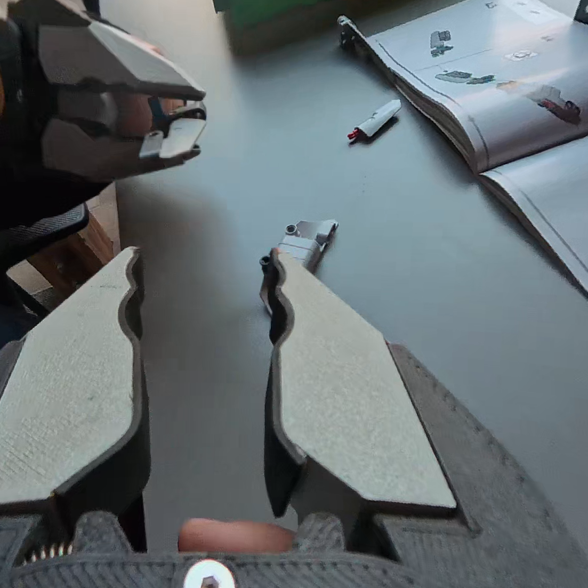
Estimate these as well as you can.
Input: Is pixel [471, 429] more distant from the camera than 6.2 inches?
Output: No.
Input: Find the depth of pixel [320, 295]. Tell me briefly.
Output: The camera sees pixel [320, 295] at a depth of 4.5 inches.
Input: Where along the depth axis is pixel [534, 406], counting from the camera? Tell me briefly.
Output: The camera sees pixel [534, 406] at a depth of 8.3 inches.
